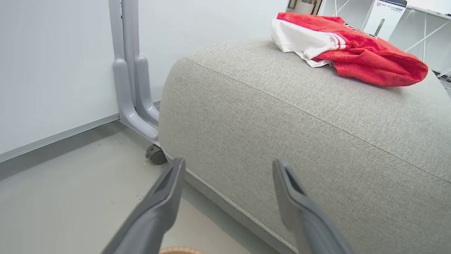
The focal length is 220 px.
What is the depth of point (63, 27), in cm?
43.4
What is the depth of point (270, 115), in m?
0.32
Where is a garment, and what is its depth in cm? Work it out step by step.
Pixel: (325, 41)
Edge pixels: (272, 25), (426, 74)
Size in the image = sqrt((426 - 272)^2 + (74 - 25)^2) = 162 px
Real size ≈ 26.2 cm
Distance from the camera = focal length * real size / size in the image = 220 * 26.2 / 162 = 35.6 cm
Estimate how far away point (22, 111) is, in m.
0.45
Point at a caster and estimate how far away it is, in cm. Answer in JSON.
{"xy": [155, 154], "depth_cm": 59.2}
